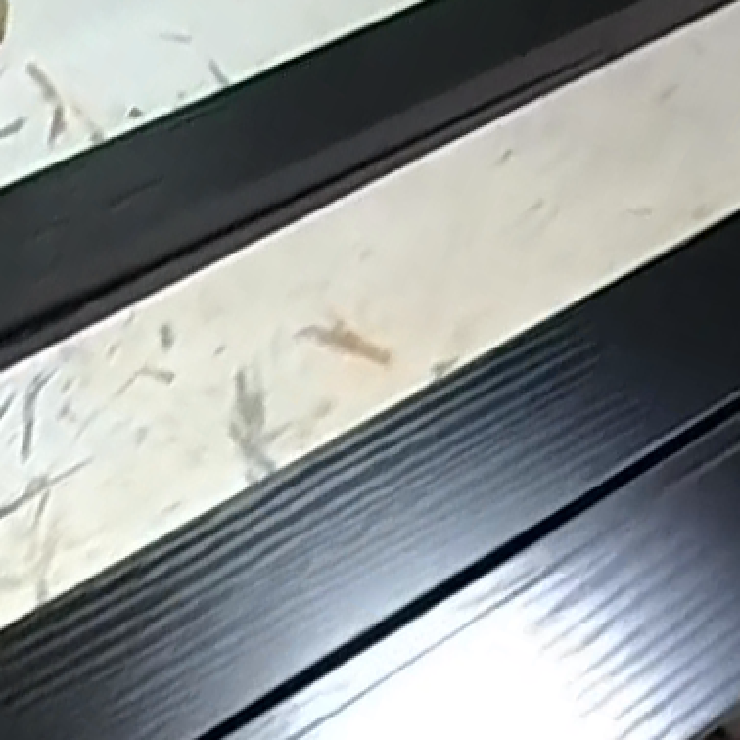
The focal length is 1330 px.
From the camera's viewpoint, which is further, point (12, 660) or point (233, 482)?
point (233, 482)

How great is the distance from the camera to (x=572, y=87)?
24.49 inches

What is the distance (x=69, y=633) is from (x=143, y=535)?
0.113 m

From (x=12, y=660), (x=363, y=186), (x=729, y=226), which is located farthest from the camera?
(x=363, y=186)

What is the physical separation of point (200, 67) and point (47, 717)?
358 millimetres

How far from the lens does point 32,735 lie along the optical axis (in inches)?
14.70

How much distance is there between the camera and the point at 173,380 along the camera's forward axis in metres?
0.536

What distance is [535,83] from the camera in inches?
24.71

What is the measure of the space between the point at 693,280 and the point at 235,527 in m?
0.186

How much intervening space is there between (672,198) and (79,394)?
0.909 feet

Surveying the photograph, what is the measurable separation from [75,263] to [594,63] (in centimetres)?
26.5

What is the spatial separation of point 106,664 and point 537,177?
12.51 inches

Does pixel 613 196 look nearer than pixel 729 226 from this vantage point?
No

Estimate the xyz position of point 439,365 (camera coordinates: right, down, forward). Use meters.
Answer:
(0.028, -0.002, 0.550)

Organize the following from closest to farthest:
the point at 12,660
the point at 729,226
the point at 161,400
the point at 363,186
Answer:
the point at 12,660, the point at 729,226, the point at 161,400, the point at 363,186

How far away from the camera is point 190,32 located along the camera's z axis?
0.651 metres

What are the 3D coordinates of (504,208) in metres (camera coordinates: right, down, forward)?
(0.060, -0.073, 0.600)

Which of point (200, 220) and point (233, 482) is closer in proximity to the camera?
point (233, 482)

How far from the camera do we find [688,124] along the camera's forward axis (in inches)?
24.39

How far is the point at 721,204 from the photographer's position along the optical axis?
61.7 centimetres

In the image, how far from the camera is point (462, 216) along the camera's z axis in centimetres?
59.2

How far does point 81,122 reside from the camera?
2.018 feet

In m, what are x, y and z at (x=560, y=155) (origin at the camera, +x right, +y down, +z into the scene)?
(0.087, -0.098, 0.607)
